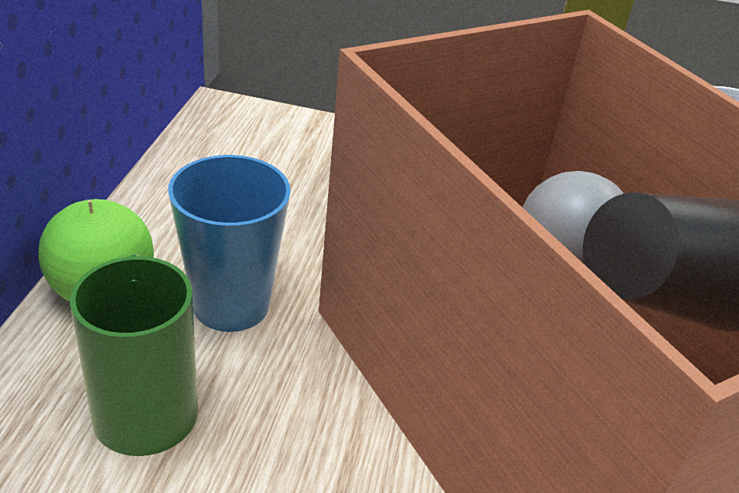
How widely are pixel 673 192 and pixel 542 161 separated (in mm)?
126

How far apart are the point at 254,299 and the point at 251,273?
1.19 inches

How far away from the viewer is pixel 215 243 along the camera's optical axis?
544 millimetres

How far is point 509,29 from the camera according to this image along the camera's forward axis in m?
0.550

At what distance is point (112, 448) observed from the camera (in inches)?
20.47

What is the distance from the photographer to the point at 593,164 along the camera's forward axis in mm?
610

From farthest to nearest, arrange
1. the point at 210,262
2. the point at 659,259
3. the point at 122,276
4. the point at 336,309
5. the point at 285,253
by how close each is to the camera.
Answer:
the point at 285,253 > the point at 336,309 > the point at 210,262 > the point at 122,276 > the point at 659,259

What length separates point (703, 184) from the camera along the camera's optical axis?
52.7 cm

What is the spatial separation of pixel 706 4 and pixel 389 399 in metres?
3.516

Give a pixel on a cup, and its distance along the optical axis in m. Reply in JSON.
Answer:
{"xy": [229, 250], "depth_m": 0.549}

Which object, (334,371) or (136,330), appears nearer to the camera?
(136,330)

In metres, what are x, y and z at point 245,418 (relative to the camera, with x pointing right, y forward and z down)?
(-0.083, 0.551, 0.115)

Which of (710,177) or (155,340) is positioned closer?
(155,340)

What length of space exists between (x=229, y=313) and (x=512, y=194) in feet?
0.793

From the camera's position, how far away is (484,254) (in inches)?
16.36

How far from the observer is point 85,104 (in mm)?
645

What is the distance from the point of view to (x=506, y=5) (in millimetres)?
3325

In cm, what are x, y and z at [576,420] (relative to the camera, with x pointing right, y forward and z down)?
(9.6, 38.3, 8.1)
